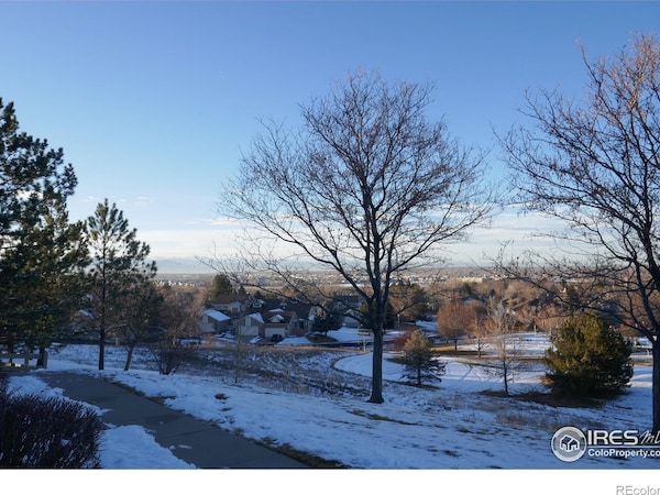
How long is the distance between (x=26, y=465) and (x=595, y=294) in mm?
7646

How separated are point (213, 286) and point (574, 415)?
149ft

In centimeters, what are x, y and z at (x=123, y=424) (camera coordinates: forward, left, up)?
(628, 282, -242)

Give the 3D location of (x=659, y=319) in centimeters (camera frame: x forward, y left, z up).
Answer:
(710, -516, -113)

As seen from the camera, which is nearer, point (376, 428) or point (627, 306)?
point (376, 428)

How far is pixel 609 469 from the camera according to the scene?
4.74 metres

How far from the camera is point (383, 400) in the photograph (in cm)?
1049

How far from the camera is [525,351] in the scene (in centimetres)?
3797

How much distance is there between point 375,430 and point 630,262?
182 inches

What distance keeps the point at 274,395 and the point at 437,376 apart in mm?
20825

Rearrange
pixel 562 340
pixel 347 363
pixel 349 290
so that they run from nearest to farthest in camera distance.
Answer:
pixel 349 290 < pixel 562 340 < pixel 347 363

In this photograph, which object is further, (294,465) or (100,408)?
(100,408)

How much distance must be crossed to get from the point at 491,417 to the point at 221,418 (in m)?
8.23

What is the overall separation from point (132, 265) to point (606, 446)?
18621mm

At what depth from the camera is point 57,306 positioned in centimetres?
1141

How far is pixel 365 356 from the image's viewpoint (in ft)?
125

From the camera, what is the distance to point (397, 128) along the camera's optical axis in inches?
366

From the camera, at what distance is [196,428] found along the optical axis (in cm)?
600

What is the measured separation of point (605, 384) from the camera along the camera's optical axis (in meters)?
21.7

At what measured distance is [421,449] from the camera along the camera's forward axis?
5.16 meters

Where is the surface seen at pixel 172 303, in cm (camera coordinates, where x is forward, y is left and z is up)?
(3051, 1050, -370)

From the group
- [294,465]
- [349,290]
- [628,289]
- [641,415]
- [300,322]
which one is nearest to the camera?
[294,465]

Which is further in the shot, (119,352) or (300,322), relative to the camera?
(300,322)
